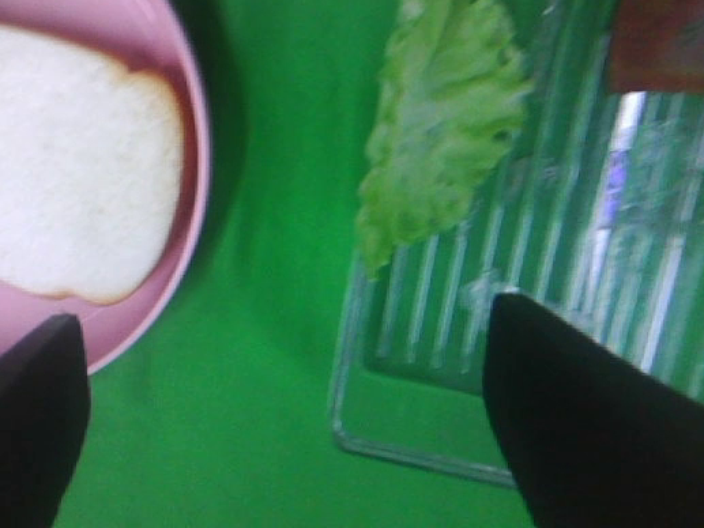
Q: Sideways bump of the lettuce with the gripper: leading edge is left or right, camera view?
A: right
Q: In the camera's view, which way, left or right, should the lettuce be pushed to move it away from the gripper?
A: right
